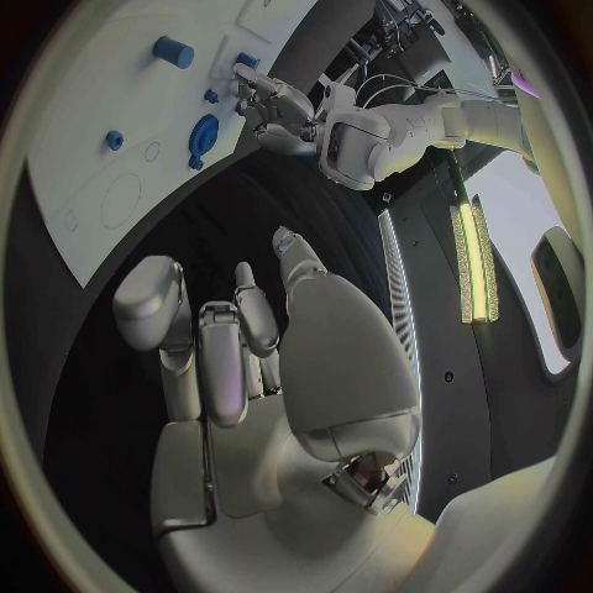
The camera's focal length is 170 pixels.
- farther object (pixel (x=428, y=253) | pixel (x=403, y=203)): Pixel (x=403, y=203)
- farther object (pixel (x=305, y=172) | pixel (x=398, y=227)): Pixel (x=398, y=227)
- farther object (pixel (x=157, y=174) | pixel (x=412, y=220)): Pixel (x=412, y=220)
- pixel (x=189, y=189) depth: 29 centimeters
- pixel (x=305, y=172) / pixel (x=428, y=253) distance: 146 centimeters
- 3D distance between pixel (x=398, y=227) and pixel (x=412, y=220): 22 centimeters
